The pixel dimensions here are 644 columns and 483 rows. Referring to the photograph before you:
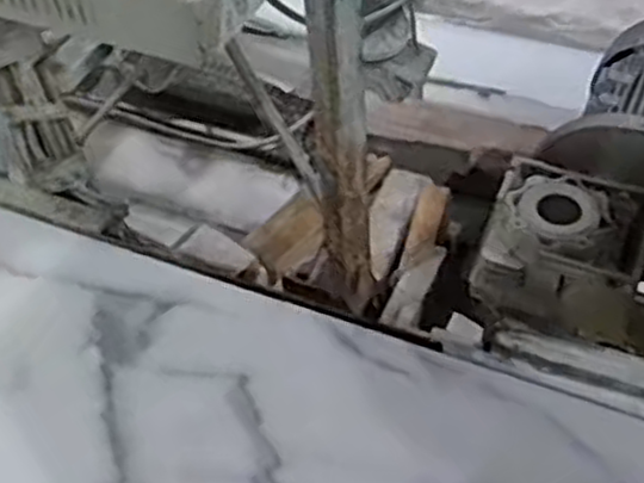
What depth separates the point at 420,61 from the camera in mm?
1764

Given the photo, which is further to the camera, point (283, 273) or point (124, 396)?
point (283, 273)

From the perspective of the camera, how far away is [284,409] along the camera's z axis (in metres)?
0.774

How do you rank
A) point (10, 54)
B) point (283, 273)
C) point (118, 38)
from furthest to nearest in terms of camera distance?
point (283, 273)
point (10, 54)
point (118, 38)

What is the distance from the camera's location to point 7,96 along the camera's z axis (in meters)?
0.936

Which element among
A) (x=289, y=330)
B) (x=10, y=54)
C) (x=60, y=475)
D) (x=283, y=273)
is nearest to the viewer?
(x=60, y=475)

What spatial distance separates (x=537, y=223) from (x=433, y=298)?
0.459 m

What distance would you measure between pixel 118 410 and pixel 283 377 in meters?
0.143

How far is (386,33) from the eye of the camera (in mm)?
1708

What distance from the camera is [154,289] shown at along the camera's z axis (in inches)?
34.02

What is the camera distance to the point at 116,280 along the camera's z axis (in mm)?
875

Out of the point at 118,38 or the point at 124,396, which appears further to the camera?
the point at 124,396

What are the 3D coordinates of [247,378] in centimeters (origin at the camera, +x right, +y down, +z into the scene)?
(-6.5, 11.9, 79.7)

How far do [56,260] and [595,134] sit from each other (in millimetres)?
537

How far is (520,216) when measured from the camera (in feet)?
2.691

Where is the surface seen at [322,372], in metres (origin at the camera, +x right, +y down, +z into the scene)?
(0.000, 0.113, 0.794)

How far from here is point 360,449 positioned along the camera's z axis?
2.452 ft

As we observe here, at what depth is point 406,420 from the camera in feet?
2.497

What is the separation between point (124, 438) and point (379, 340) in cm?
23.4

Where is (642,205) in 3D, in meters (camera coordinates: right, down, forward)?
(0.293, -0.033, 0.826)

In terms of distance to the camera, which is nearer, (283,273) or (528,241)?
(528,241)

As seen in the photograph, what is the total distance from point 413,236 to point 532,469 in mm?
428

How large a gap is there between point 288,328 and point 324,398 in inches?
3.15
